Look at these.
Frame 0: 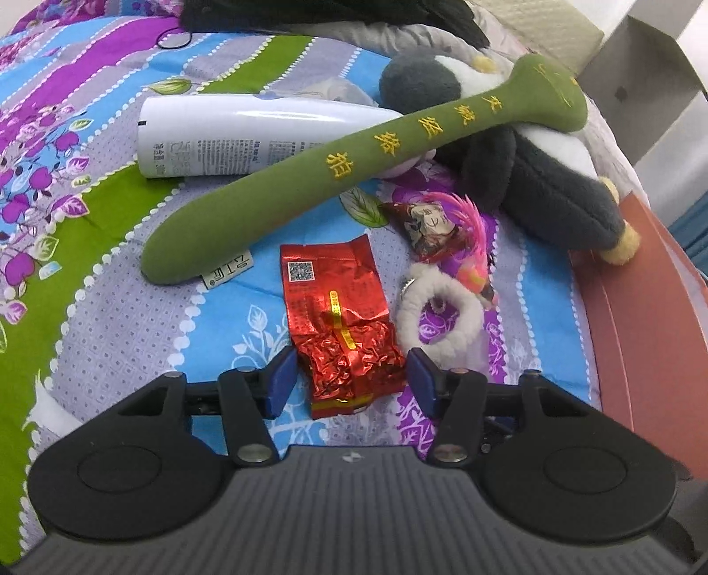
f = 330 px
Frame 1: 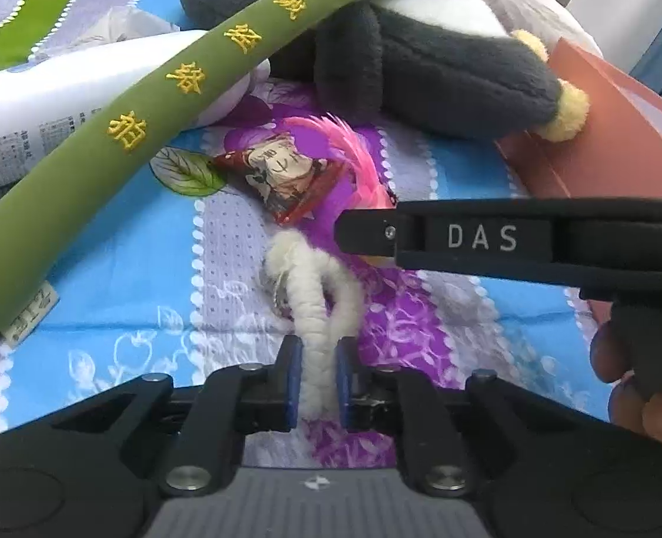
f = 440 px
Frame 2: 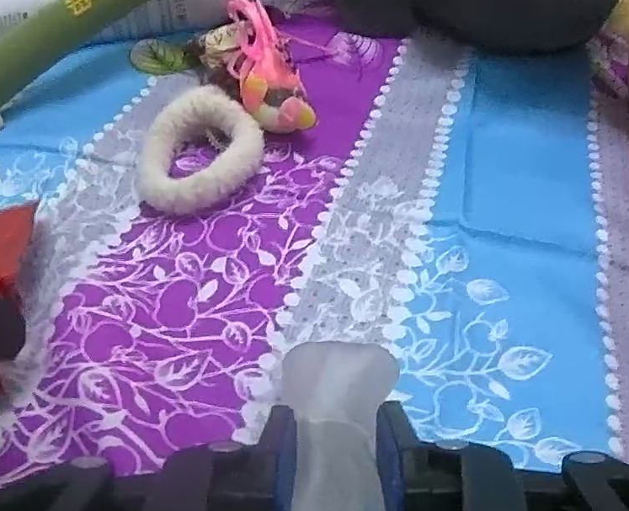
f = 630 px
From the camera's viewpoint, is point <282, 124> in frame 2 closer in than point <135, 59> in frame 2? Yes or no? Yes
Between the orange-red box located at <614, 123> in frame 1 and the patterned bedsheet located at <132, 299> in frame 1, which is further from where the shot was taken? The orange-red box
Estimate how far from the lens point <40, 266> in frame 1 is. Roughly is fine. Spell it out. Fifteen centimetres
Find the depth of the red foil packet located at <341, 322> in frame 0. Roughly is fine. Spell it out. Seventeen centimetres
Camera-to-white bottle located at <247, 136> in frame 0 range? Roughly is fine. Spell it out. Nineteen centimetres
